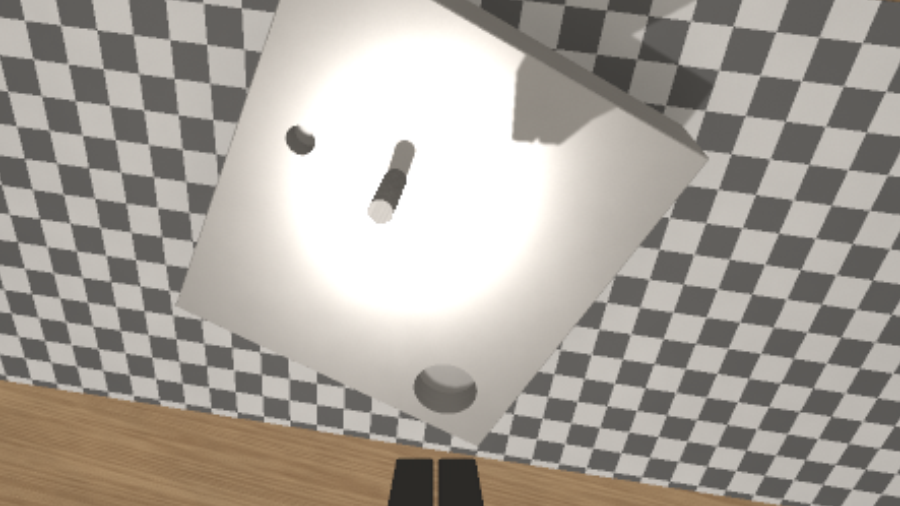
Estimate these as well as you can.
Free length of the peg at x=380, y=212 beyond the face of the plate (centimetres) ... 2.9
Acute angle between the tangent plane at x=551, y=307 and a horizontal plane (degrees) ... 0
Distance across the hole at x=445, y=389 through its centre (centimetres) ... 2.8
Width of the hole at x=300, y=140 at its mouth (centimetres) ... 1.1
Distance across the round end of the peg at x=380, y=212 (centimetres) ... 0.9
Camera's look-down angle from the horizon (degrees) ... 62
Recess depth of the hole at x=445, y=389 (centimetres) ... 1.4
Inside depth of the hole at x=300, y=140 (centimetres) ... 1.1
